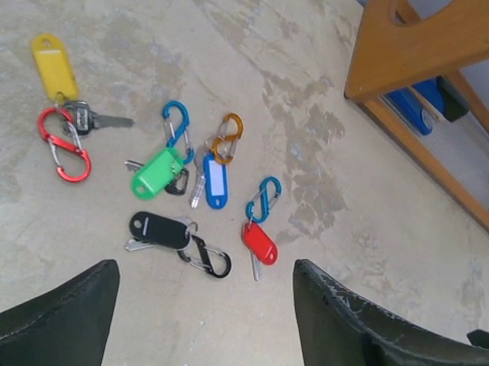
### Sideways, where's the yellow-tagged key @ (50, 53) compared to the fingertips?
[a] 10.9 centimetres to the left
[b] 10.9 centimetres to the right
[a] 10.9 centimetres to the left

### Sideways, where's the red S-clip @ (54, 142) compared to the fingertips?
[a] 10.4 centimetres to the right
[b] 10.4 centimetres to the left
[b] 10.4 centimetres to the left

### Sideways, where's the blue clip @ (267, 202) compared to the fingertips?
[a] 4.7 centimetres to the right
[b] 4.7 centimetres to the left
[a] 4.7 centimetres to the right

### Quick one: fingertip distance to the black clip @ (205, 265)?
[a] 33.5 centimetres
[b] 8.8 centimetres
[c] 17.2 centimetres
[c] 17.2 centimetres

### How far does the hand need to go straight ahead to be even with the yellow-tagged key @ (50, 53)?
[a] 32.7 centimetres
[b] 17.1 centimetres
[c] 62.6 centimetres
[b] 17.1 centimetres

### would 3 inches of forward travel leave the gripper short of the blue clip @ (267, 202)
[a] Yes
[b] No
[a] Yes

